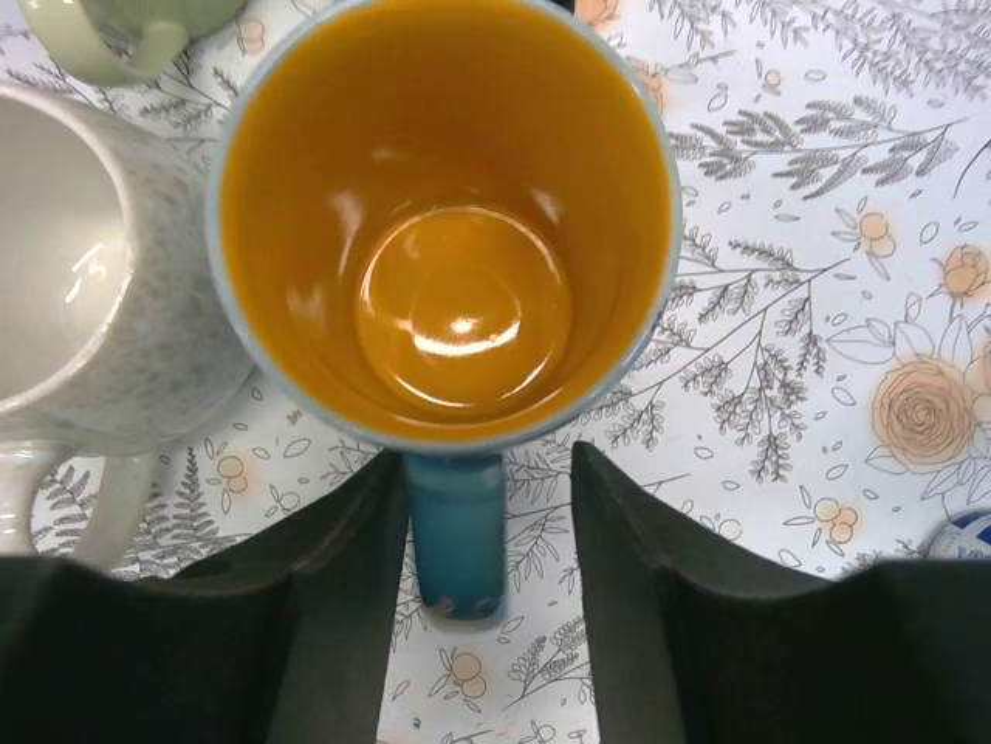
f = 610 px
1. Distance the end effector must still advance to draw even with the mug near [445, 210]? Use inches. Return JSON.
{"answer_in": 1.9}
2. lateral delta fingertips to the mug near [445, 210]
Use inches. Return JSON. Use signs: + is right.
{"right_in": -0.4}
